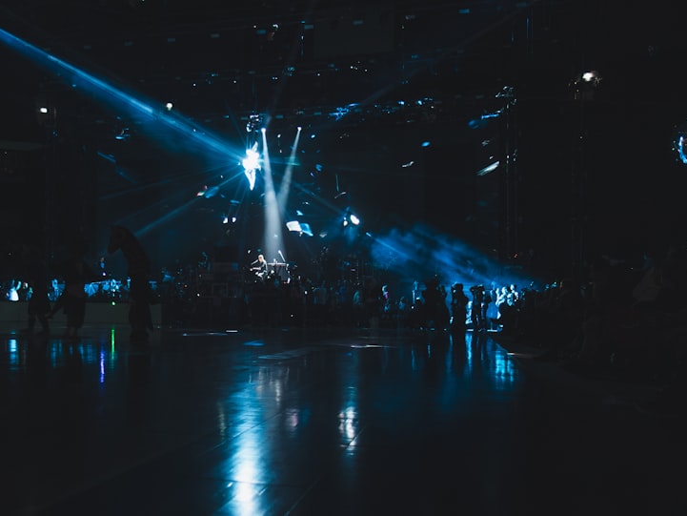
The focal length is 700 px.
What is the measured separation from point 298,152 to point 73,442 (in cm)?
2076

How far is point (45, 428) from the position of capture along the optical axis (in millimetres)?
3253

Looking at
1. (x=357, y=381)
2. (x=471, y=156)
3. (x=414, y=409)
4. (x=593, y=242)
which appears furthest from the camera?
(x=471, y=156)

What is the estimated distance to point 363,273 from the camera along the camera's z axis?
72.1 ft

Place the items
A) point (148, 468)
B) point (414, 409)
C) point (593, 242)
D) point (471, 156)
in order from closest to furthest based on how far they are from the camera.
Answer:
1. point (148, 468)
2. point (414, 409)
3. point (593, 242)
4. point (471, 156)

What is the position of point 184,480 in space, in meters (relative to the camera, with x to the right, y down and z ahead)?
(-0.55, 0.77, 2.40)

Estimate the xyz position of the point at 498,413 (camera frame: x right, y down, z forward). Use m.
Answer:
(0.92, 0.92, 4.20)

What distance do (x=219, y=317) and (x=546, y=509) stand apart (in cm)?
1854

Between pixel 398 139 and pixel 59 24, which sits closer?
pixel 59 24

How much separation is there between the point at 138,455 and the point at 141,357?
5.05 meters

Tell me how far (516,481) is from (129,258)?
7.60m

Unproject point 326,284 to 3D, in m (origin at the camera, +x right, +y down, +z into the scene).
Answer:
(-0.54, 0.82, 21.42)

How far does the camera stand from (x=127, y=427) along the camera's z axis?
10.9ft

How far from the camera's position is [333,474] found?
2.55m

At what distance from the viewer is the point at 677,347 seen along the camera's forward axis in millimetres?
5447

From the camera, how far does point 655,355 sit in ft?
19.4

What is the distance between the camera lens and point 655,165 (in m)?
17.3

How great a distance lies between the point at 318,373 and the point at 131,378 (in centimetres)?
166

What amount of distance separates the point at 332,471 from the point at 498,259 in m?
17.3

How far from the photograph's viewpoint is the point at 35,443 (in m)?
2.91

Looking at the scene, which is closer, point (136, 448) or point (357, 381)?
point (136, 448)

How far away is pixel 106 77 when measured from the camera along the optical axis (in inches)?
654
